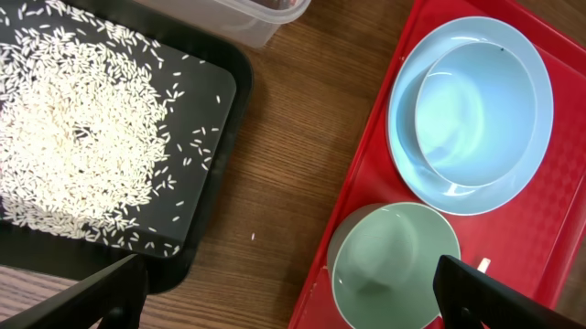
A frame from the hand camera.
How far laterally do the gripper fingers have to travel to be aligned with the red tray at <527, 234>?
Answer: 26.6 cm to the right
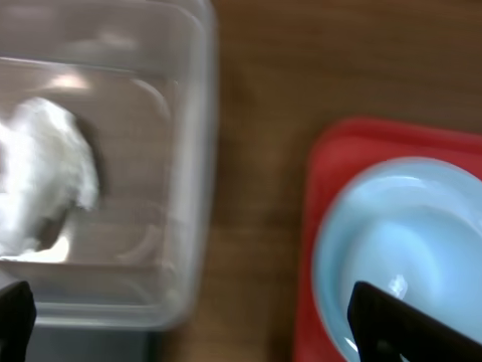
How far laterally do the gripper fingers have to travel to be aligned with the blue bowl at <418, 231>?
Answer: 18.8 cm to the right
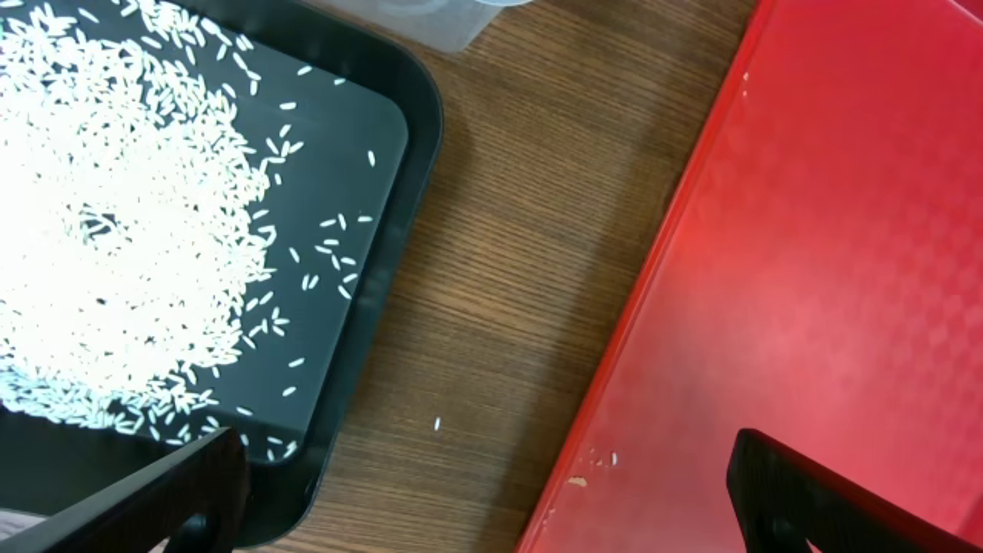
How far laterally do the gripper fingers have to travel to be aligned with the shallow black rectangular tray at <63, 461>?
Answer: 16.2 cm to the left
